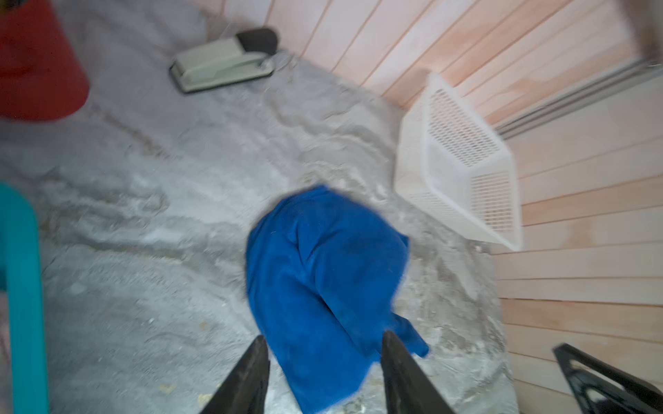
<question>In the real world, how long is the stapler located at (224, 62)?</question>
<answer>14.6 centimetres</answer>
<question>Estimate depth: the stapler located at (224, 62).</question>
<answer>30.7 centimetres</answer>
<question>quick check: the blue towel located at (328, 255) or the white basket located at (457, 177) closer to cam?</question>
<answer>The blue towel</answer>
